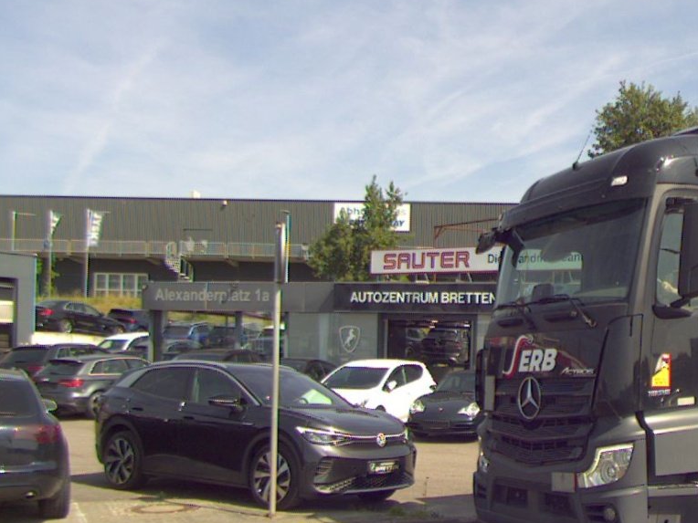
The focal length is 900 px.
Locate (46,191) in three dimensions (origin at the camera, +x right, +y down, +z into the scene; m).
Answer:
(-23.56, -5.09, 80.02)

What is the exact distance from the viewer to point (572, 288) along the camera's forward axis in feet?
26.2

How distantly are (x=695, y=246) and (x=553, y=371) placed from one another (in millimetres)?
1751

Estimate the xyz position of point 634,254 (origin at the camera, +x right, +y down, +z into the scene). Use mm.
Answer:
(2962, -100, 9036)

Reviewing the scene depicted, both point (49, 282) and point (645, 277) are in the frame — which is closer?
point (645, 277)

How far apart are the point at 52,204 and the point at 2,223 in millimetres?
4231

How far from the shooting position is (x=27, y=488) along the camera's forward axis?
885 cm

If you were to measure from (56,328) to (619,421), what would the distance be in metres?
33.4

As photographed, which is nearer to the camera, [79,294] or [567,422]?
[567,422]

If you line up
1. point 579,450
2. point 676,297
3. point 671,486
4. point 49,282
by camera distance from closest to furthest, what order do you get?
point 671,486 → point 676,297 → point 579,450 → point 49,282

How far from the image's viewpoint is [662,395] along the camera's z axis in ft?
21.3

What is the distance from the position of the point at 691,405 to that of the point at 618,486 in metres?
0.93

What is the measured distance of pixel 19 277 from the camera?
3671 cm

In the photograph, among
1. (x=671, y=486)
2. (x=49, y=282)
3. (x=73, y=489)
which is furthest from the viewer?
(x=49, y=282)

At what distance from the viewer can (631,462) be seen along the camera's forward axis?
6.71 metres

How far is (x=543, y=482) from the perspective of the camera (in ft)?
25.4

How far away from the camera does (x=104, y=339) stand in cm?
3776

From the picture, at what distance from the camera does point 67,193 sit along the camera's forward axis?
80.1 meters

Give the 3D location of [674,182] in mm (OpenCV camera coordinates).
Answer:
(2567, -624, 6858)

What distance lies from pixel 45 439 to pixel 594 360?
17.0 feet

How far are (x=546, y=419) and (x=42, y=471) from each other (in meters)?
4.68

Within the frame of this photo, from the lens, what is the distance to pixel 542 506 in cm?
774

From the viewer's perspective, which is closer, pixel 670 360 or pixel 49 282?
pixel 670 360
